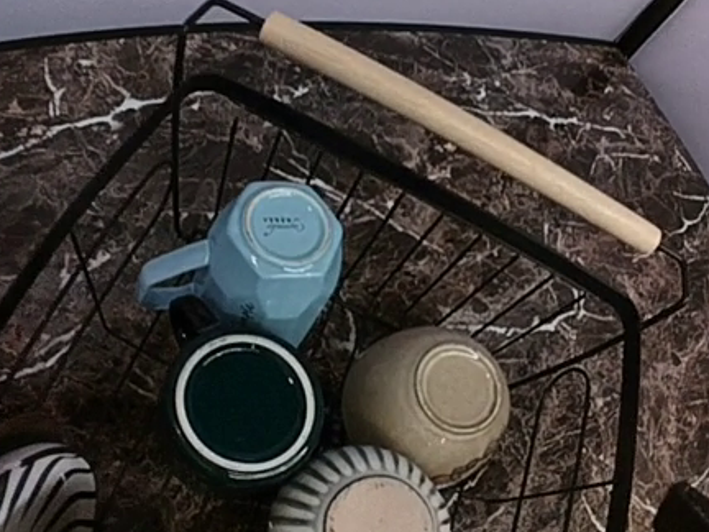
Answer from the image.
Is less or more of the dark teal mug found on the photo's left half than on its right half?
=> more
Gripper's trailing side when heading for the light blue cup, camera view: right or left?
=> right
